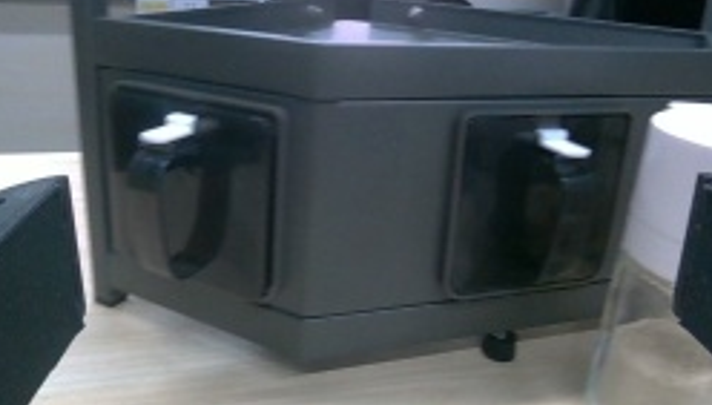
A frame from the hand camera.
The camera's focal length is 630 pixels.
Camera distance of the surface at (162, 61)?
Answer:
I'd estimate 9.9 inches.
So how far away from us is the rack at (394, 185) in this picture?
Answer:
Approximately 9.9 inches.
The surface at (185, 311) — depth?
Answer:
11.4 inches, roughly.
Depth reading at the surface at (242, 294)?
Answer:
Looks like 10.4 inches.
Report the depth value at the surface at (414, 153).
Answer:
It's about 9.8 inches away.
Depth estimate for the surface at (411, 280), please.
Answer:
The camera is 10.7 inches from the surface at (411, 280).
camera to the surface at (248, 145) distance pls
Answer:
Looks like 9.4 inches.
